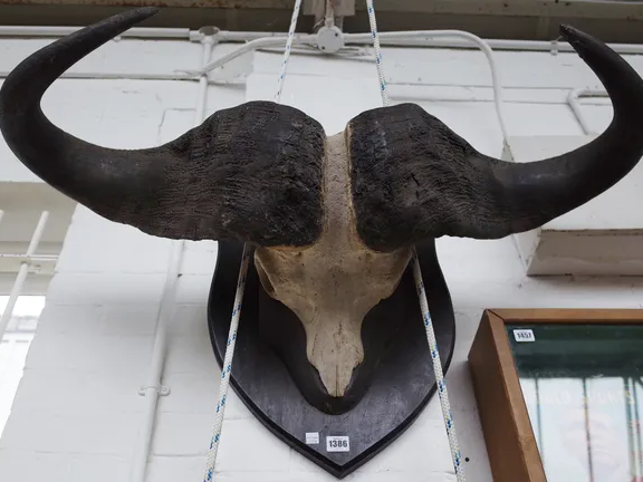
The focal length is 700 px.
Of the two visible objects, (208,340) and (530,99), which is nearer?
(208,340)

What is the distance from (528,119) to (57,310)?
1.39 m

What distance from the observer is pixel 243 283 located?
4.21 ft

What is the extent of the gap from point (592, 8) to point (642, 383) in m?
1.58

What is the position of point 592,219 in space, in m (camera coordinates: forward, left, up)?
(1.48, -0.58, 0.05)

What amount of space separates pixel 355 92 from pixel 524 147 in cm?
55

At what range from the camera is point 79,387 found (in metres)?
1.37

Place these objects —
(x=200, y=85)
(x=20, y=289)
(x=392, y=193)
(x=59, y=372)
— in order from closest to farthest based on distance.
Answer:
(x=392, y=193)
(x=59, y=372)
(x=20, y=289)
(x=200, y=85)

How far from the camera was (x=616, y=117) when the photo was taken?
1.05 meters

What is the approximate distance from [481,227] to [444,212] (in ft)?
0.29

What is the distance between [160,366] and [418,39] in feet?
4.65

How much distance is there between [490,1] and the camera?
2386 mm

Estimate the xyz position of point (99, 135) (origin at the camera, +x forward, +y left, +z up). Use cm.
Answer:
(195, 62, 29)

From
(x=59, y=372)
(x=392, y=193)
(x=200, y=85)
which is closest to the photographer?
(x=392, y=193)

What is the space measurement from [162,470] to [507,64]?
1.69 meters

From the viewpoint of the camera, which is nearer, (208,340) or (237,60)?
(208,340)

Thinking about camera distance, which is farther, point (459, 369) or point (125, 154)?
point (459, 369)

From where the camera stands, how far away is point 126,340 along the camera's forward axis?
1.45 m

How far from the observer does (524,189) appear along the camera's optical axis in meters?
1.11

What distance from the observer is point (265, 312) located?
52.3 inches

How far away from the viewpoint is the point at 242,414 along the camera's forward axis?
51.5 inches

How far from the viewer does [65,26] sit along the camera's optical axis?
241 centimetres

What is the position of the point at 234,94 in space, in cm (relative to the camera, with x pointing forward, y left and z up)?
(207, 26, 43)
